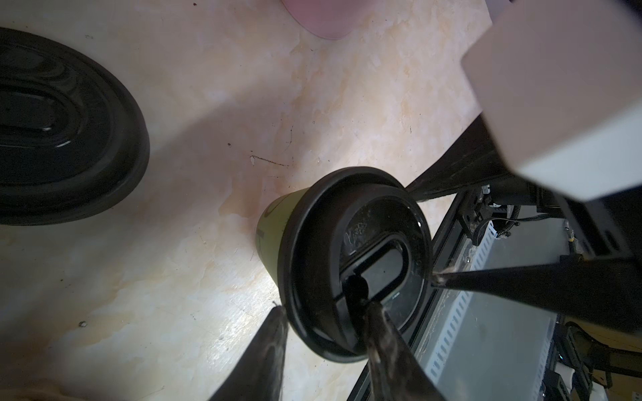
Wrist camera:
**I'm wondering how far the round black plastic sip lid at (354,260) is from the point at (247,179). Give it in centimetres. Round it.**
About 13 centimetres

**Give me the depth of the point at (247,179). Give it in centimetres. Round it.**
About 19 centimetres

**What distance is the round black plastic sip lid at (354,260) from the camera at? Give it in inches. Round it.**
About 4 inches

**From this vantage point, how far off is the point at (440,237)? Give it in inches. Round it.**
About 13 inches

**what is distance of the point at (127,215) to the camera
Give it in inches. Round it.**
About 6 inches

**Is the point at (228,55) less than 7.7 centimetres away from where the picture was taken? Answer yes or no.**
No

